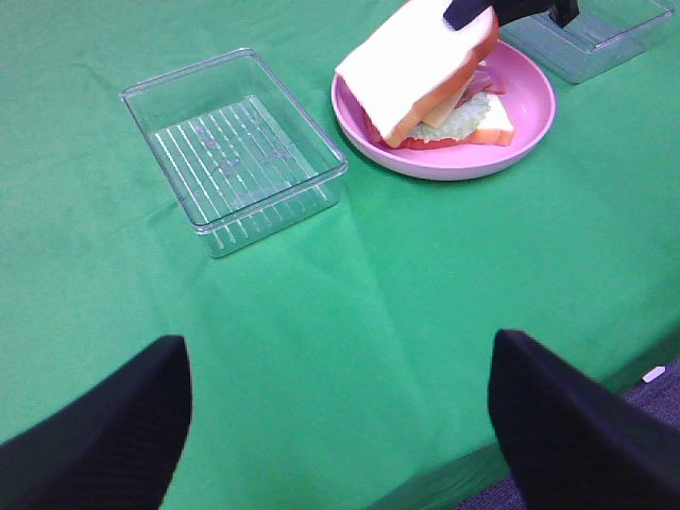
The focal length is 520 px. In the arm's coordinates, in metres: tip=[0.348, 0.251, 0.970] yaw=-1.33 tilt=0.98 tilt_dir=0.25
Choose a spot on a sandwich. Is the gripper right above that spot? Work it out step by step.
Sandwich: at (419, 79)
Going straight down, the gripper lands: below the picture
Offset right in the picture ≈ 0.070 m
Offset up in the picture ≈ 0.313 m
Picture right, in the arm's axes = (cos(yaw), sin(yaw)) = (cos(-1.33), sin(-1.33)) = (0.238, -0.971)
Picture up, in the arm's axes = (-sin(yaw), cos(yaw)) = (0.971, 0.238)
Move = offset right · picture right + offset up · picture up = 0.070 · (0.238, -0.971) + 0.313 · (0.971, 0.238) = (0.321, 0.007) m
Target = tip + move = (0.348, 0.251) + (0.321, 0.007) = (0.669, 0.258) m
Distance to move = √(0.321² + 0.007²) = 0.321 m
Lined up (within 0.02 m)? 0.321 ≥ 0.02, so no
